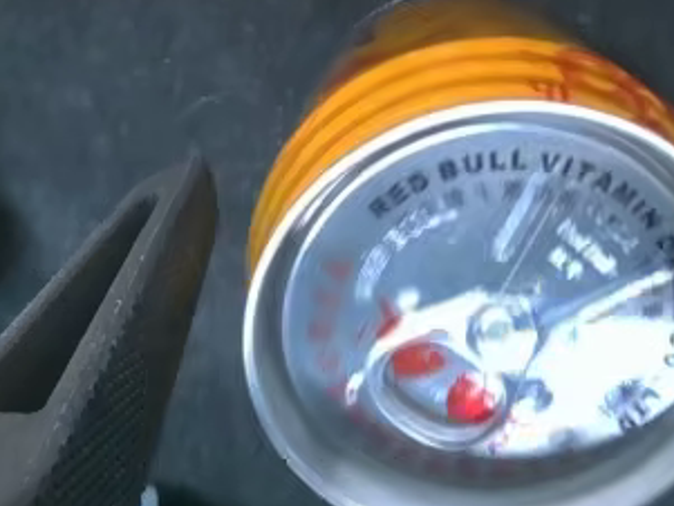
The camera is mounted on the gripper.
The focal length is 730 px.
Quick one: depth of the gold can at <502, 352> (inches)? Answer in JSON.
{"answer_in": 3.3}
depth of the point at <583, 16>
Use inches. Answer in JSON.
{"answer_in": 5.8}
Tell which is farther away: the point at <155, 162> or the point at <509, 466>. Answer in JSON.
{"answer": "point at <155, 162>"}
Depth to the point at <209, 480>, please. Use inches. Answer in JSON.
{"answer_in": 8.3}
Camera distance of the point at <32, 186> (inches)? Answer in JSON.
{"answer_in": 7.0}
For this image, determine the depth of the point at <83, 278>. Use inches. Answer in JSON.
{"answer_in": 3.9}
